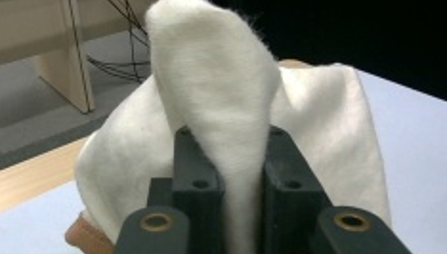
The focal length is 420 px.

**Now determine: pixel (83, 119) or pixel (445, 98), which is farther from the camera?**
Checking pixel (83, 119) against pixel (445, 98), the farther from the camera turns out to be pixel (83, 119).

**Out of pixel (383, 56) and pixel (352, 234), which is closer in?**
Weighing pixel (383, 56) against pixel (352, 234) for camera distance, the nearer is pixel (352, 234).

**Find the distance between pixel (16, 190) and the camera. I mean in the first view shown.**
The z-distance from the camera to pixel (16, 190) is 44.3cm.

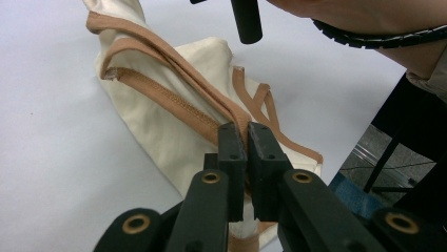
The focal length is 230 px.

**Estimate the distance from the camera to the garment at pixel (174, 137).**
The garment at pixel (174, 137) is at a depth of 17.8cm.

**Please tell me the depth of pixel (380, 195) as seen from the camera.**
Relative to the camera, pixel (380, 195) sits at a depth of 101.5cm.

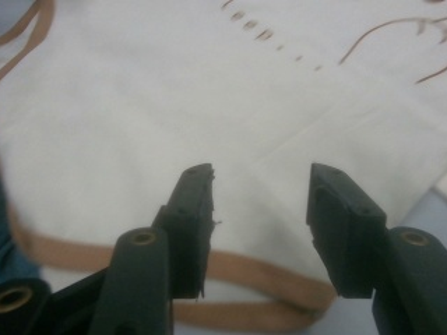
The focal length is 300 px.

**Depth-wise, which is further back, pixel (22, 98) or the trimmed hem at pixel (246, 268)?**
Of pixel (22, 98) and the trimmed hem at pixel (246, 268), the more remote from the camera is pixel (22, 98).

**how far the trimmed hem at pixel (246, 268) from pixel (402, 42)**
Measured in 3D, the distance from the trimmed hem at pixel (246, 268) to pixel (402, 42) is 16.3cm.

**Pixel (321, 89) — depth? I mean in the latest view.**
Measured from the camera, pixel (321, 89) is 16.9cm away.

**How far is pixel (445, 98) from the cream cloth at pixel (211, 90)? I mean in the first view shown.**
Straight-line distance, pixel (445, 98) to the cream cloth at pixel (211, 90): 116.5cm.

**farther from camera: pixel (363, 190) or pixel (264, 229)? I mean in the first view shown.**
When pixel (363, 190) and pixel (264, 229) are compared by camera distance, the farther is pixel (363, 190).

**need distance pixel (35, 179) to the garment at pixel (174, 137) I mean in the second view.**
Between pixel (35, 179) and the garment at pixel (174, 137), the distance is 10.2cm.

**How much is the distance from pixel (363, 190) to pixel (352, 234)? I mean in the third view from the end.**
Between pixel (363, 190) and pixel (352, 234), the distance is 7.9cm.

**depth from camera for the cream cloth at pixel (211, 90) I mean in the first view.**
Along the camera's viewing axis, the cream cloth at pixel (211, 90) is 9.3cm out.

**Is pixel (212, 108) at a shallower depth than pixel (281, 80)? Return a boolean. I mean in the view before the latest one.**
true

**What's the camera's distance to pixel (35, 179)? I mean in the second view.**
In camera coordinates, pixel (35, 179) has a depth of 16.1cm.

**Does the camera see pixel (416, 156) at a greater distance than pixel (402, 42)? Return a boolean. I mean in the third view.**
false

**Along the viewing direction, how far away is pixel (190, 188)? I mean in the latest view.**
Pixel (190, 188) sits 8.8cm from the camera.

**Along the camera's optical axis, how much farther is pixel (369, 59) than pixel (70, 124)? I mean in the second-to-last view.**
The range offset of pixel (369, 59) beyond pixel (70, 124) is 21.5cm.

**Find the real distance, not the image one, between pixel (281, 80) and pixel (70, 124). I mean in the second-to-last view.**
The estimated distance from pixel (70, 124) to pixel (281, 80) is 24.5cm.

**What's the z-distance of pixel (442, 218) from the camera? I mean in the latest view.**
The estimated depth of pixel (442, 218) from the camera is 12.6cm.

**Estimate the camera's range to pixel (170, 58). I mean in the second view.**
Pixel (170, 58) sits 12.7cm from the camera.

